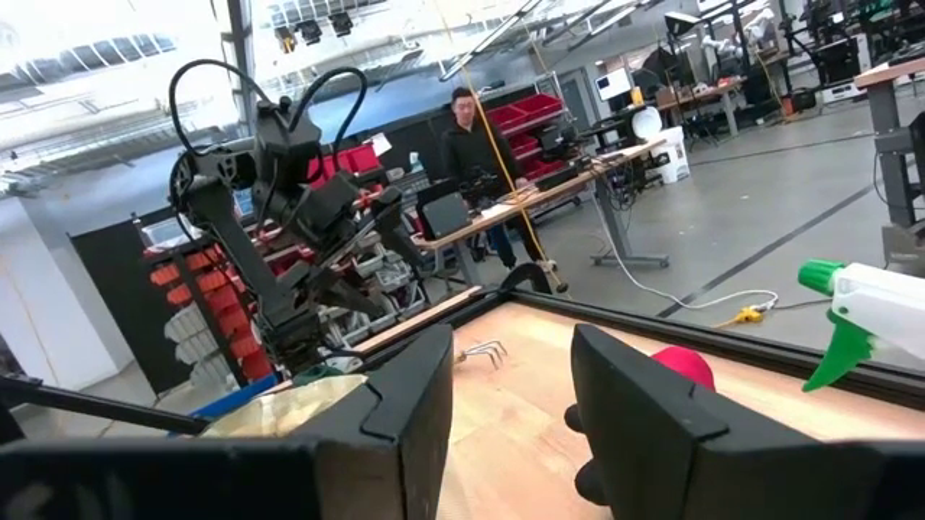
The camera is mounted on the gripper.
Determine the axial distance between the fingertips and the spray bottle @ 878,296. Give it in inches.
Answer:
3.1 in
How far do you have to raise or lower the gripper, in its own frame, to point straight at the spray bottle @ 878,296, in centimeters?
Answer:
2.4 cm down
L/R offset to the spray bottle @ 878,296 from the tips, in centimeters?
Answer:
16.0 cm to the right
